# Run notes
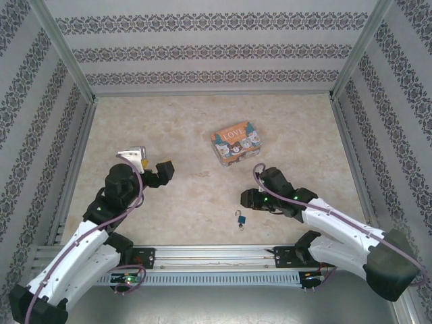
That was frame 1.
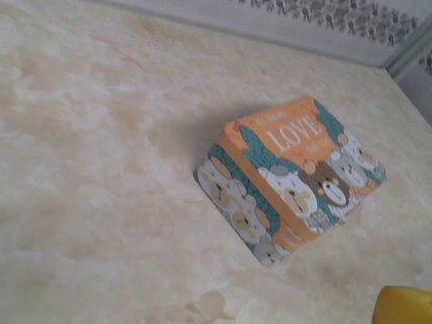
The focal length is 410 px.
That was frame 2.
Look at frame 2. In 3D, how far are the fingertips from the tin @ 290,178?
29.2 cm
